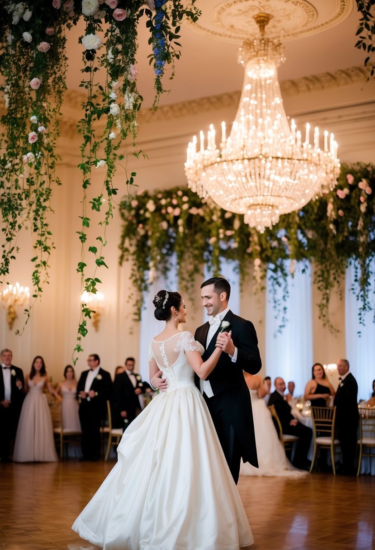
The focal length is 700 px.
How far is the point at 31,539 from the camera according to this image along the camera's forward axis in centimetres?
480

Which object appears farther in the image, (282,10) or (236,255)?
(236,255)

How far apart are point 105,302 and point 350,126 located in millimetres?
4941

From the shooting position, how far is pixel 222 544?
4.00m

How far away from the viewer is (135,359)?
457 inches

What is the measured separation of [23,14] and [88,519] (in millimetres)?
3191

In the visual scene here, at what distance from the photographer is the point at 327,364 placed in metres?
10.2

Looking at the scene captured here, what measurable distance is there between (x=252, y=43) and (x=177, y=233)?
395 centimetres

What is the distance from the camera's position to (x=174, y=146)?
1182cm

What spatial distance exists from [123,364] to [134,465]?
754cm

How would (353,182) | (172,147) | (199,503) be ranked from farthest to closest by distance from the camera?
(172,147) → (353,182) → (199,503)

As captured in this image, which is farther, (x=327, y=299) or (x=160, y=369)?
(x=327, y=299)

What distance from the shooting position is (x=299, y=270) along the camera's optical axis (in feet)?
34.6

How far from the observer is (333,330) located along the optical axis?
10180 millimetres

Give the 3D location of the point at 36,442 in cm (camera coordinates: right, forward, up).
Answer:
(-222, 1034, -247)

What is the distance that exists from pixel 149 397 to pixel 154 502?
6.81m

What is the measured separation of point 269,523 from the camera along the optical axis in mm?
5559

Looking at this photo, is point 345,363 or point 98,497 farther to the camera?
point 345,363

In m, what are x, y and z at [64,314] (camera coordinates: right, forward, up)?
(-2.16, 12.24, -0.68)

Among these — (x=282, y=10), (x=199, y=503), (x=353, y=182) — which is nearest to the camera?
(x=199, y=503)

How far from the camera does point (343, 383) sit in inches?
366

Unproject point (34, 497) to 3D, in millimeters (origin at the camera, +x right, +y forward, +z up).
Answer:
(-1474, 6754, -2143)

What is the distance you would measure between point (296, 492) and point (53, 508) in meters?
2.64
